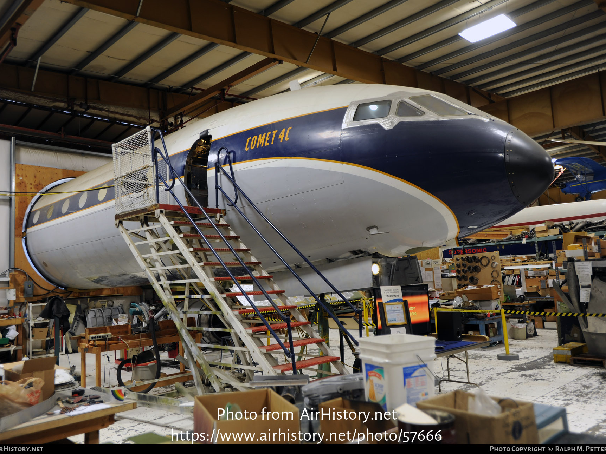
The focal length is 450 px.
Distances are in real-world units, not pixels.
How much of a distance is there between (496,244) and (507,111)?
4868 mm

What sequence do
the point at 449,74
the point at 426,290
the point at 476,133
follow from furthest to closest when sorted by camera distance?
the point at 449,74, the point at 426,290, the point at 476,133

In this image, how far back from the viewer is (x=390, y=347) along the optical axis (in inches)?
114

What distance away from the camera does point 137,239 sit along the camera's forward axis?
9442mm

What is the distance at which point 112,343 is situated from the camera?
7952mm

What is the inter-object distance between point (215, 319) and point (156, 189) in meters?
4.25

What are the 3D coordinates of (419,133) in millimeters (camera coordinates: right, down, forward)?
(1513, -1206, 5824)

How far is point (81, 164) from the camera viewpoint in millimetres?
16055

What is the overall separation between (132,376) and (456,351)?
5.58 meters

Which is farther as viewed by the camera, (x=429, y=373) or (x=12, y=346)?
(x=12, y=346)

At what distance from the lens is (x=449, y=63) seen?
14339mm

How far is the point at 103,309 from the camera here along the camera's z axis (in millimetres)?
14386

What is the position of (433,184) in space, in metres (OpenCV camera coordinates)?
(1.67, -0.55, 5.76)

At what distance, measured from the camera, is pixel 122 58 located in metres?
13.4

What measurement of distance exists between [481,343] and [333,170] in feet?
11.0

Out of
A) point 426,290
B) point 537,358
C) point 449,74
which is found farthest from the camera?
point 449,74

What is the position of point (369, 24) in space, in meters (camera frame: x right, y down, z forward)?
(1.74, -5.27, 11.69)

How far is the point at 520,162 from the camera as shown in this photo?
5456 millimetres

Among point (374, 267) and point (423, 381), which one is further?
point (374, 267)

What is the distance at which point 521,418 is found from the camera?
2.10m

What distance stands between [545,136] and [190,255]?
2093 cm

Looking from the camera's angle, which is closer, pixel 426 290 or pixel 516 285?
pixel 426 290

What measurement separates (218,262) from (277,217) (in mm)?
1122
